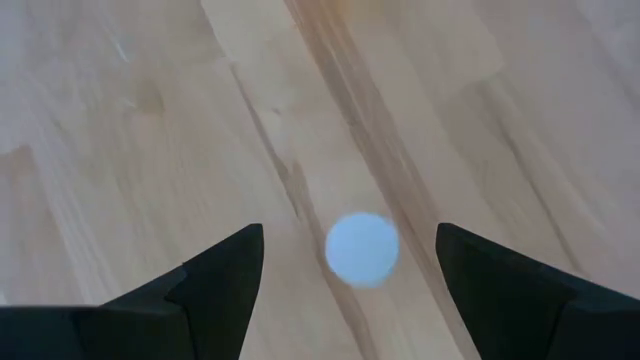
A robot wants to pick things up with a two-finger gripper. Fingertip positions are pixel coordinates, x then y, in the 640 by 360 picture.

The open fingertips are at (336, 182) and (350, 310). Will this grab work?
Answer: Yes

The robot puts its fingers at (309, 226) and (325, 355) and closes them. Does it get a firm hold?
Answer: No

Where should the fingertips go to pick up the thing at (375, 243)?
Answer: [[308, 238], [414, 248]]

